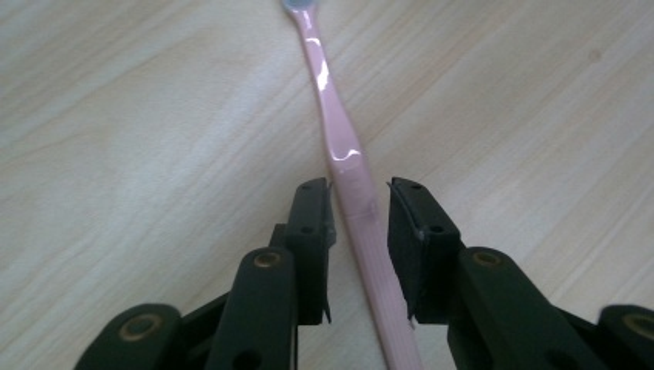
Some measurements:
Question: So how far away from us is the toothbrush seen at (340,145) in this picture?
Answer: 4.9 in

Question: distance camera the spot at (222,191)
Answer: 4.7 in

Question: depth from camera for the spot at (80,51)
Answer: 4.2 in

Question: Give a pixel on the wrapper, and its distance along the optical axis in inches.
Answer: No wrapper in this image

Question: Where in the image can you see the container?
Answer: No container in view

